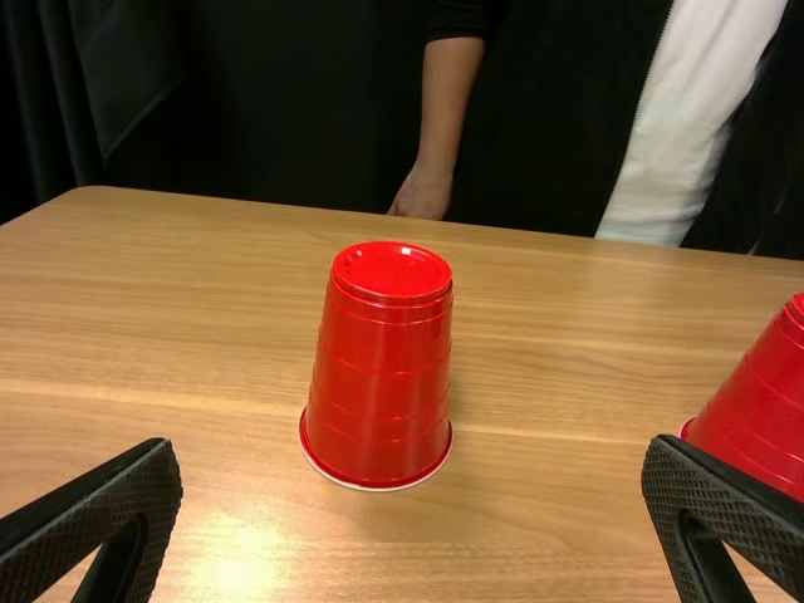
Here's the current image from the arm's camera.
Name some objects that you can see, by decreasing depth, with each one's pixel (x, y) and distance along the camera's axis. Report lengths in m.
- red plastic cup: [754, 422], 0.269 m
- red plastic cup: [376, 413], 0.249 m

